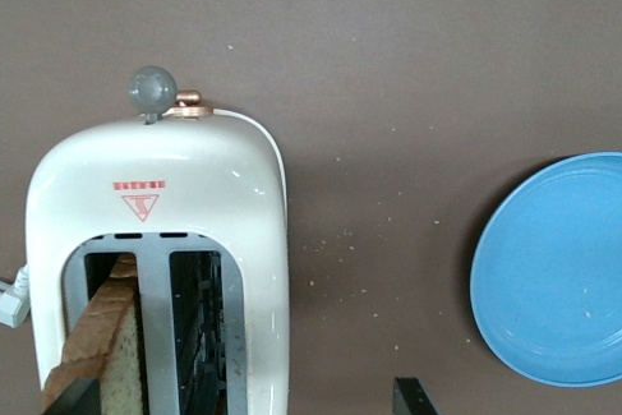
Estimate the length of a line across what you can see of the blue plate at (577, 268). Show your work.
True span ≈ 19.6 cm
Edge pixels: (577, 156), (577, 386)
Span in pixels = 386 − 156 = 230 px
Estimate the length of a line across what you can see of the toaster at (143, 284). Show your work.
True span ≈ 12.8 cm
Edge pixels: (30, 284), (288, 284)
Span in pixels = 288 − 30 = 258 px
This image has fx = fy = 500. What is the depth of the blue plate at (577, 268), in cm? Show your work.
Depth = focal length × true span ÷ span in pixels = 500 × 19.6 ÷ 230 = 42.6 cm
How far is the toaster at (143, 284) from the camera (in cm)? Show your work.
Depth = focal length × true span ÷ span in pixels = 500 × 12.8 ÷ 258 = 24.8 cm
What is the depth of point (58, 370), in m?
0.192
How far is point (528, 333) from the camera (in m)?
0.422
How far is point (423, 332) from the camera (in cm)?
42.6
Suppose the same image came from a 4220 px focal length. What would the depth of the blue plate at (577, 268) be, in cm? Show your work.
Depth = focal length × true span ÷ span in pixels = 4220 × 19.6 ÷ 230 = 359.6 cm
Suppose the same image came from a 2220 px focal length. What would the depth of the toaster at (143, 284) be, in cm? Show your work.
Depth = focal length × true span ÷ span in pixels = 2220 × 12.8 ÷ 258 = 110.1 cm
